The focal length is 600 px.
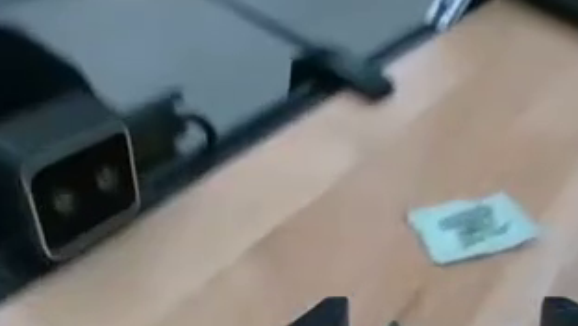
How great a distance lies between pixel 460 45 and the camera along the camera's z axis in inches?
16.90

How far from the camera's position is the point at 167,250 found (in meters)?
0.25

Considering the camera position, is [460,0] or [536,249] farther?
[460,0]

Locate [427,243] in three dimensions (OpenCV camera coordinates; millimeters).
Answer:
(63, 37, 266)

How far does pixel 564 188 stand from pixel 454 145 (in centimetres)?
6.5

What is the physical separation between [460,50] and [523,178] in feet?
0.46

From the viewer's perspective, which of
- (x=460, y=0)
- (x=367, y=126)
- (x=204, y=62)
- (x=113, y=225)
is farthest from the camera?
(x=204, y=62)

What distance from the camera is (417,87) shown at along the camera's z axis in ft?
1.23

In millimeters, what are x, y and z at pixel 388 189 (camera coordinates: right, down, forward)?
(50, 13, 295)

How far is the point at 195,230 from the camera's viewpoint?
0.26 m

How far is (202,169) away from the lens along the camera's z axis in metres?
0.29

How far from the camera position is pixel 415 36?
43.0 centimetres

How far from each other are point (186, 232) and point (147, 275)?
2.7cm

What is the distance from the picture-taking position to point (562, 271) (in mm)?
263

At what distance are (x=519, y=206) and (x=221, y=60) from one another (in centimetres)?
169.7

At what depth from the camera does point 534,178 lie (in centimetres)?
31.7

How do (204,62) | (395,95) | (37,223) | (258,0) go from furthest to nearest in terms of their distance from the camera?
(258,0), (204,62), (395,95), (37,223)

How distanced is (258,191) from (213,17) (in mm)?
1944

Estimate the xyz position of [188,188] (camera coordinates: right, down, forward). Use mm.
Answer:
(-44, 12, 281)

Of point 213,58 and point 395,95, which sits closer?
point 395,95

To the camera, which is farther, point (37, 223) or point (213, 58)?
point (213, 58)

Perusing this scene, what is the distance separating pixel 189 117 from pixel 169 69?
1606 mm

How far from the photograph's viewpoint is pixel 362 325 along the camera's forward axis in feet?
0.75
